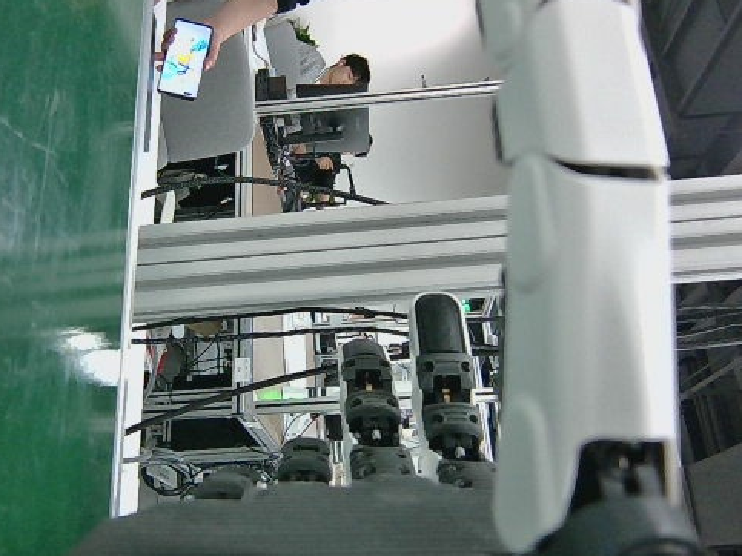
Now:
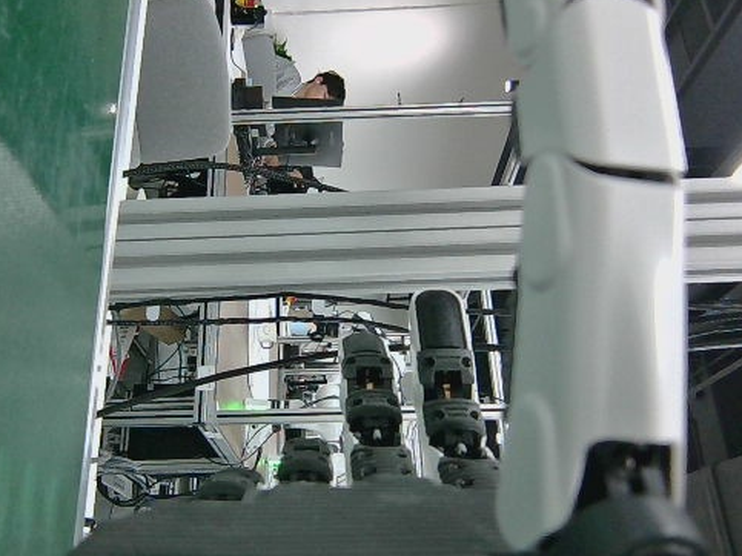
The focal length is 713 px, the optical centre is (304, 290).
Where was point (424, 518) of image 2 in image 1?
on the gripper
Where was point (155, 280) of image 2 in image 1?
[180, 301]
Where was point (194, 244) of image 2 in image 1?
[215, 265]
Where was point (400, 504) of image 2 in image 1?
on the gripper
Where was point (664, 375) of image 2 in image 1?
on the gripper
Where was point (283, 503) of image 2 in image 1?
on the gripper
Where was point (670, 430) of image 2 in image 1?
on the gripper
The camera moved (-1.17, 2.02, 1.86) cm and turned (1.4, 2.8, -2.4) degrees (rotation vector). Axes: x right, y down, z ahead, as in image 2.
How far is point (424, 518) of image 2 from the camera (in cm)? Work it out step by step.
Same point in image 1: it moves with the camera, so can't triangulate
Depth by eye ≈ 8.8 cm
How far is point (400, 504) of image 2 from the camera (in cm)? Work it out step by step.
Same point in image 1: it moves with the camera, so can't triangulate
Depth by eye ≈ 9.2 cm
